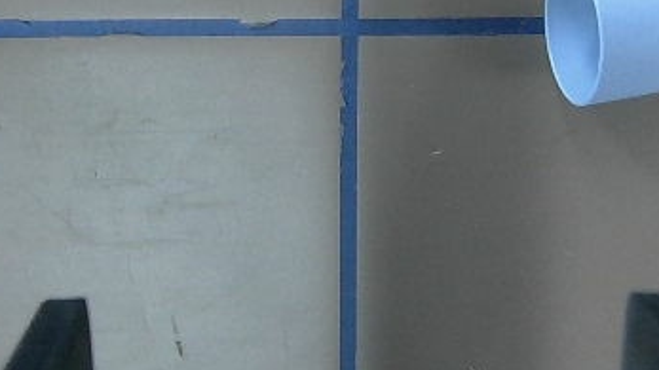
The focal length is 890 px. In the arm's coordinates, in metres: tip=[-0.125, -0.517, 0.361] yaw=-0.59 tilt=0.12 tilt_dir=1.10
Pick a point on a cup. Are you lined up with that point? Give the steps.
Cup: pixel (639, 25)
Spot straight below the gripper: (335, 108)
Gap right in the image ≈ 0.147 m
Gap up in the image ≈ 0.048 m
Image right, in the arm's axes = (cos(yaw), sin(yaw)) = (cos(-0.59), sin(-0.59)) = (0.831, -0.556)
Image up, in the arm's axes = (-sin(yaw), cos(yaw)) = (0.556, 0.831)
Move = gap right * image right + gap up * image up = 0.147 * (0.831, -0.556) + 0.048 * (0.556, 0.831) = (0.149, -0.042) m
Target = tip + move = (-0.125, -0.517) + (0.149, -0.042) = (0.024, -0.559) m
Length of the move = sqrt(0.149^2 + (-0.042)^2) = 0.155 m
Lined up (within 0.02 m)? 0.155 >= 0.02, so no
